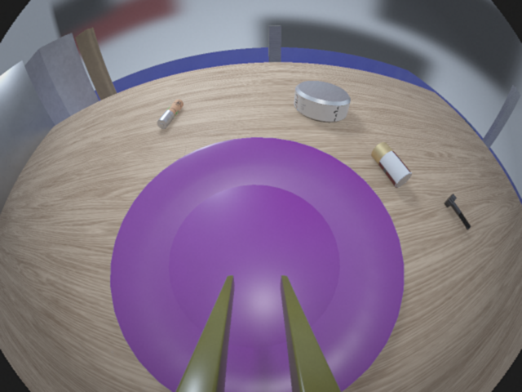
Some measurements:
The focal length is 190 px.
What is the distance between the camera and the can located at (321, 101)?
approx. 21.6cm
Say the depth of the battery located at (391, 164).
approx. 16.8cm
checking depth order, the plate located at (257, 240) or pixel (131, 119) nearer the camera?
the plate located at (257, 240)
So which is further, pixel (91, 189) or the bolt located at (457, 209)?
pixel (91, 189)
How much depth separates pixel (394, 338) from pixel (130, 114)?
approx. 20.8cm
Judging by depth only, is pixel (390, 148) nearer to the viewer than pixel (279, 294)?
nope
How far is pixel (360, 252) from me, looking through this camera?
approx. 12.9cm
Determine the distance from the can located at (321, 101) to pixel (91, 189).
approx. 33.8cm
